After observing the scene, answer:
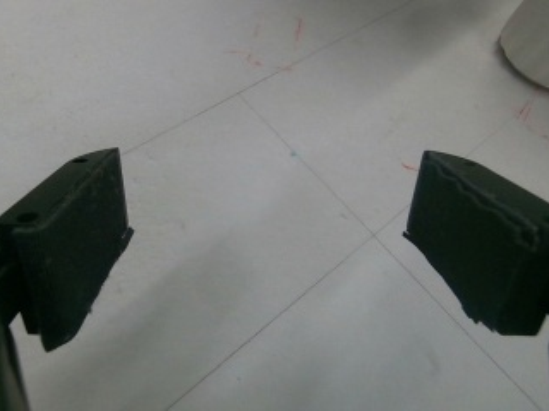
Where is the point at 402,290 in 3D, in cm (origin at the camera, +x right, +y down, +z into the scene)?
(5.0, 3.3, 15.1)

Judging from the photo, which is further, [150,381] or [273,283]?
[273,283]

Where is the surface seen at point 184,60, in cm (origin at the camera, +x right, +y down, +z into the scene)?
(-4.6, -7.4, 18.6)

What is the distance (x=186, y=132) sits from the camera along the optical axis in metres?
0.17

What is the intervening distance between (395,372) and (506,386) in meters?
0.04

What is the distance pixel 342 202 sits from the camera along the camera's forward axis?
164 millimetres

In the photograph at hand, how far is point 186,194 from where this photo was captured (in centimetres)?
15.3

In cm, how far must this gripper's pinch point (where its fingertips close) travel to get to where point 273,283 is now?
4.9

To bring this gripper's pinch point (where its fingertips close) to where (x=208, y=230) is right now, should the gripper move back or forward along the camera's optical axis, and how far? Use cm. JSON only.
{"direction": "forward", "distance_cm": 4.0}

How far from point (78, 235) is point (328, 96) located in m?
0.15

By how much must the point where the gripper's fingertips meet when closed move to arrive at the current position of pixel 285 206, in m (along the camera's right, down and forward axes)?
(0.009, 0.005, 0.051)

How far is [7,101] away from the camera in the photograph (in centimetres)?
15.8

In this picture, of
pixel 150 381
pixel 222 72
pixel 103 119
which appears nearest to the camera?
pixel 150 381

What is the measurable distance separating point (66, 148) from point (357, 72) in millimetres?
149

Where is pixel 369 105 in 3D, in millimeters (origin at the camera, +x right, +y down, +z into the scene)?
(48, -51, 193)

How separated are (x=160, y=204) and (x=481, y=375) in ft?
0.45

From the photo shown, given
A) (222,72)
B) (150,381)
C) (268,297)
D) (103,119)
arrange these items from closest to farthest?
(150,381), (268,297), (103,119), (222,72)

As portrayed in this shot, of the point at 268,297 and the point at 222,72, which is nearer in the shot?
the point at 268,297

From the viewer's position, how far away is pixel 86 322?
12.4cm

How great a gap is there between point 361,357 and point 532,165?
0.436ft

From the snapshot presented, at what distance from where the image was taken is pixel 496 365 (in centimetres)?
14.4

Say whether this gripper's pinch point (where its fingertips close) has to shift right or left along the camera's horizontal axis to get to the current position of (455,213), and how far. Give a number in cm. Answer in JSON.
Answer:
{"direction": "right", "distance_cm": 4.4}

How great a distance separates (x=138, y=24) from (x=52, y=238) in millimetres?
165

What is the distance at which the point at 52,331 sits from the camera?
71 mm

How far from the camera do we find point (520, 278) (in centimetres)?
7.2

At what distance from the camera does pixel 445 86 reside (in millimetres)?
208

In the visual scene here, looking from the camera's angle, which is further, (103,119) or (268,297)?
(103,119)
